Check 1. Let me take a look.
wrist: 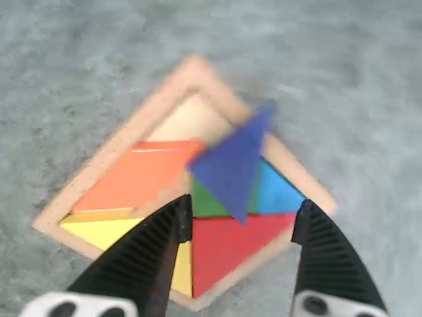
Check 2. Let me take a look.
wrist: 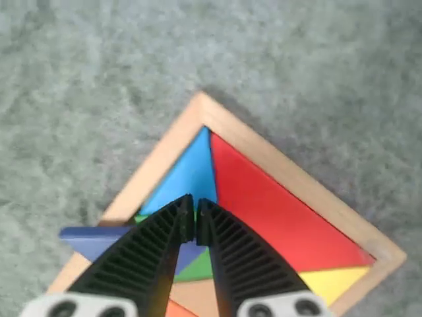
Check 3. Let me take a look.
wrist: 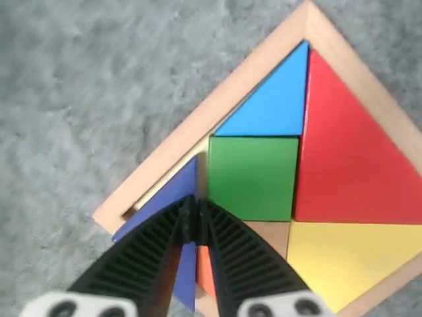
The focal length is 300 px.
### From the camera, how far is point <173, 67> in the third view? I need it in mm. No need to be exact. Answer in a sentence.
From the lens, point <173, 67> in the third view is about 120 mm away.

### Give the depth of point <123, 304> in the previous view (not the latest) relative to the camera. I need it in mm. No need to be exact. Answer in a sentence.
Measured from the camera, point <123, 304> in the previous view (not the latest) is 71 mm away.

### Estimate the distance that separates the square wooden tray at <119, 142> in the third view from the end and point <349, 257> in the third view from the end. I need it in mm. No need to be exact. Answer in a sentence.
The straight-line distance between the square wooden tray at <119, 142> in the third view from the end and point <349, 257> in the third view from the end is 106 mm.

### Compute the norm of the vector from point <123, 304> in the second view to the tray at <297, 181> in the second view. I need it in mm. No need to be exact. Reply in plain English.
Straight-line distance, point <123, 304> in the second view to the tray at <297, 181> in the second view: 82 mm.

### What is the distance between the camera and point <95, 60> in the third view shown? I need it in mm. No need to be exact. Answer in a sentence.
Point <95, 60> in the third view shown lies at roughly 119 mm from the camera.

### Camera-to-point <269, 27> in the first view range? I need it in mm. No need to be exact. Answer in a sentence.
Measured from the camera, point <269, 27> in the first view is 130 mm away.

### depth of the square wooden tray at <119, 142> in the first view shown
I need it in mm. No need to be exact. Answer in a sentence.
The range from the camera to the square wooden tray at <119, 142> in the first view shown is 140 mm.

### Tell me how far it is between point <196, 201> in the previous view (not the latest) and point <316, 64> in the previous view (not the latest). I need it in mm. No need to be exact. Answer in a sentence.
The distance from point <196, 201> in the previous view (not the latest) to point <316, 64> in the previous view (not the latest) is 76 mm.

